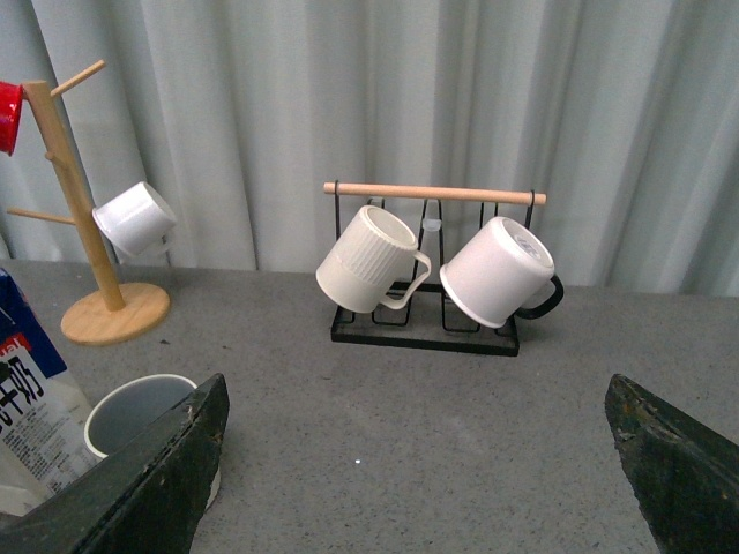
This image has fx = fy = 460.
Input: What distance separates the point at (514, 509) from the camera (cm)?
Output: 37.5 cm
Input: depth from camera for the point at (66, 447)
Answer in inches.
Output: 13.7 in
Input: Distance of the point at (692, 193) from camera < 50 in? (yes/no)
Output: Yes
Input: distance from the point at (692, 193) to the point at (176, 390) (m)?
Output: 0.658 m
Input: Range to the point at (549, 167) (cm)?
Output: 63.6 cm
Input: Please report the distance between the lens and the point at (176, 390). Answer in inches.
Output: 14.8 in
